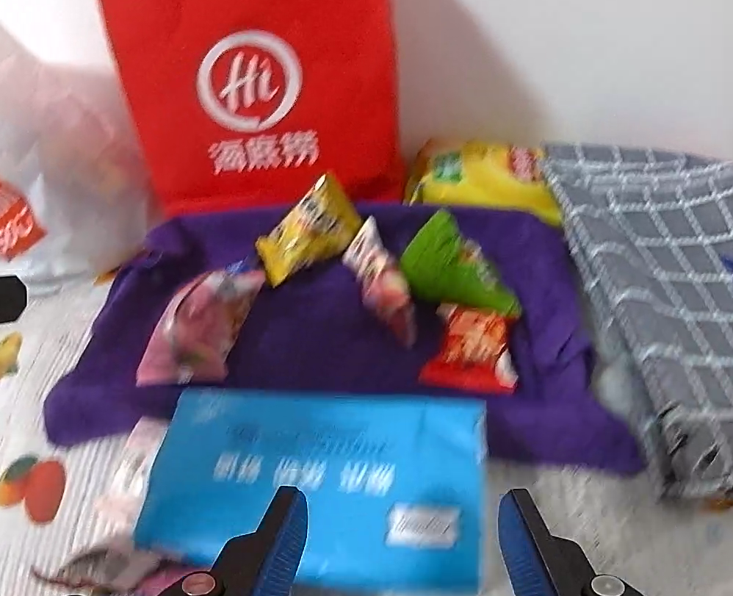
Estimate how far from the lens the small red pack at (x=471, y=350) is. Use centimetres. 26.2cm
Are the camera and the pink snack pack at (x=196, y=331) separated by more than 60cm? no
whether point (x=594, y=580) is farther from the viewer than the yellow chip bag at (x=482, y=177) no
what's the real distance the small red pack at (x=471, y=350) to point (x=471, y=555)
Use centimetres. 13.5cm
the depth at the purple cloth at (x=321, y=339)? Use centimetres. 31.1cm
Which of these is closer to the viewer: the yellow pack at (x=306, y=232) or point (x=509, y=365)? point (x=509, y=365)
